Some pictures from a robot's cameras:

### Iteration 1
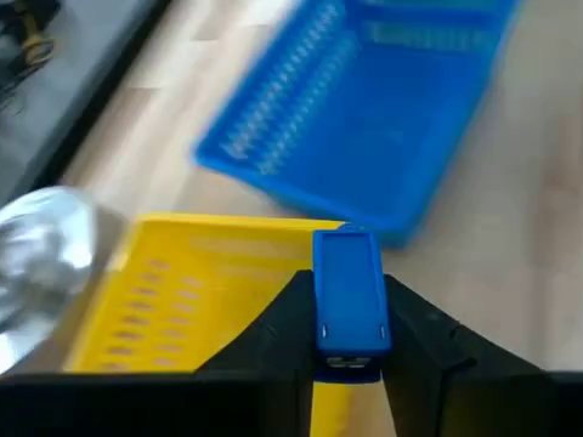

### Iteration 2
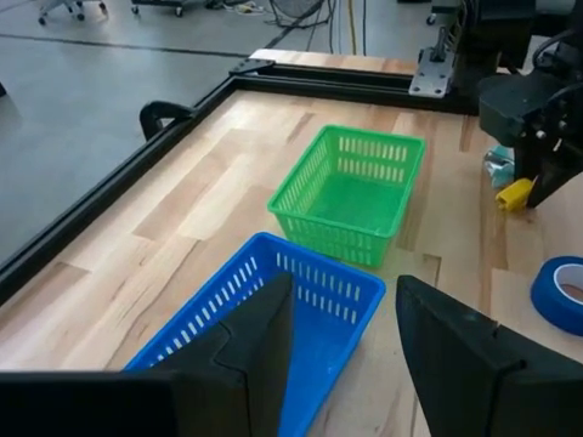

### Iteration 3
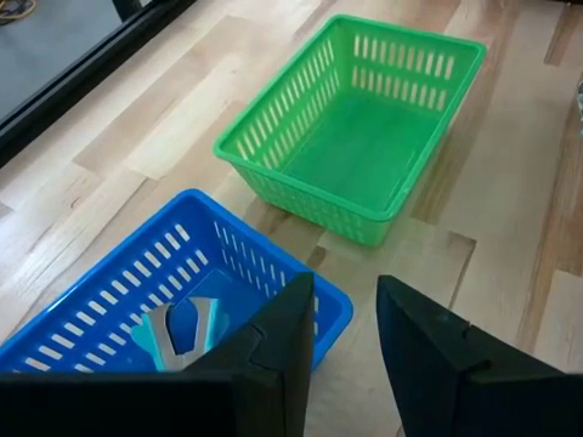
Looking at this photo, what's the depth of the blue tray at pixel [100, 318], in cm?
20.3 cm
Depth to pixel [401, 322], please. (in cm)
8.2 cm
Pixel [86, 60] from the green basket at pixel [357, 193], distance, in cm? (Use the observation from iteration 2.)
356.2 cm
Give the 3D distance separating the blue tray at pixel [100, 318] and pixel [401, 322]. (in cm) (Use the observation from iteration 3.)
17.3 cm
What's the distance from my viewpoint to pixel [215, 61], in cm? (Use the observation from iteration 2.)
301.5 cm
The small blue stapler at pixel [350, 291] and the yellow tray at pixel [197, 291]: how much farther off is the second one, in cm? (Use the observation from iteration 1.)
12.0 cm
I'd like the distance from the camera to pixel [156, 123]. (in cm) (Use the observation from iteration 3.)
33.8 cm
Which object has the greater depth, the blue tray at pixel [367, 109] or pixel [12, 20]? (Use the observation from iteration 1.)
pixel [12, 20]
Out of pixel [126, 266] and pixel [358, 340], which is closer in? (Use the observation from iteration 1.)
pixel [358, 340]
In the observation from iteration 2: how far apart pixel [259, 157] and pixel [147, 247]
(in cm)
18.2 cm
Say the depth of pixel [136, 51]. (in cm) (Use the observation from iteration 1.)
37.5 cm
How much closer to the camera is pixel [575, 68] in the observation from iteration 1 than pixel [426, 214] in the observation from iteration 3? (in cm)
4.9 cm
